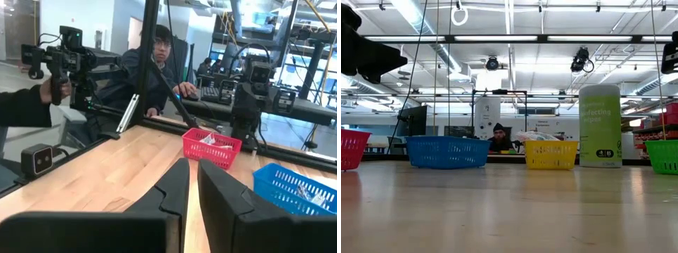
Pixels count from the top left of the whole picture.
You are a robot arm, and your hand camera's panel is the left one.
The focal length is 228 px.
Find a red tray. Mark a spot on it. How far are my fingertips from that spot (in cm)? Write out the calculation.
Where the fingertips would meet: at (198, 165), depth ~ 10.9 cm
Red tray: at (212, 149), depth ~ 57.7 cm
Ahead = object depth - fingertip depth = 57.7 - 10.9 = 46.8 cm
Right of the fingertips ~ 8.0 cm
Down from the fingertips ~ 3.8 cm
Total distance = sqrt(ahead**2 + right**2 + down**2) = sqrt(46.8**2 + 8.0**2 + 3.8**2) = 47.6 cm
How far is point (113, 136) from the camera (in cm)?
65.3
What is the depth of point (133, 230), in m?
0.034
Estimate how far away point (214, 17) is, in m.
4.204
